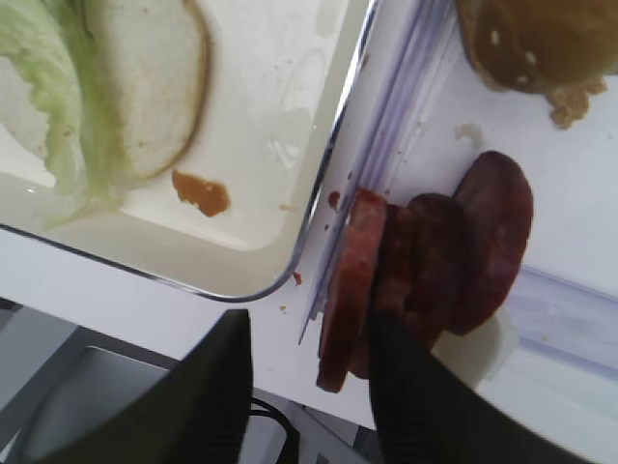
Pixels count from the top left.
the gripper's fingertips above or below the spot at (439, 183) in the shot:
Below.
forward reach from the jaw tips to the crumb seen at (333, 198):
8 centimeters.
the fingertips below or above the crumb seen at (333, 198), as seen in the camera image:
Below.
